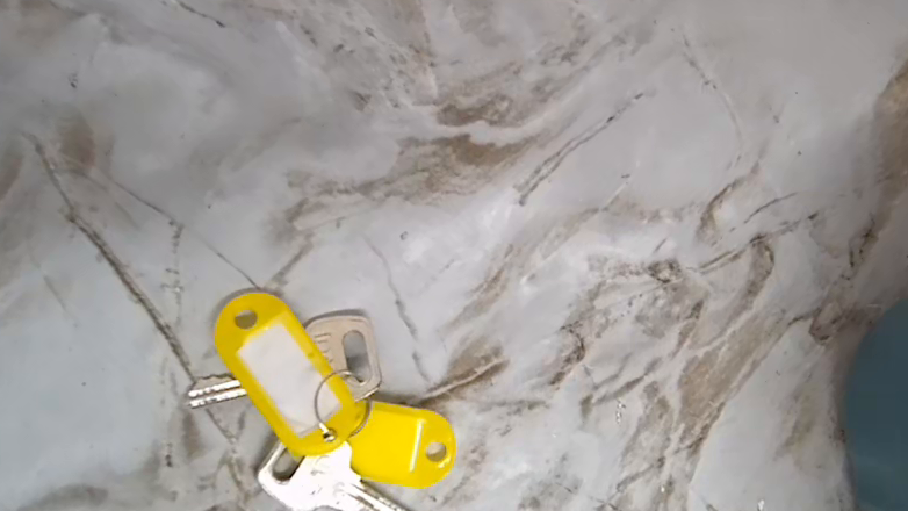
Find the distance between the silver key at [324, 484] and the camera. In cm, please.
22.6 centimetres
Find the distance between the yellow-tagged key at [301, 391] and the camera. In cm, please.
21.6 centimetres
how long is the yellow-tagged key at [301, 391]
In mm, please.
49 millimetres
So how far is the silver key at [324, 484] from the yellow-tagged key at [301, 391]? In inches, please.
1.1 inches
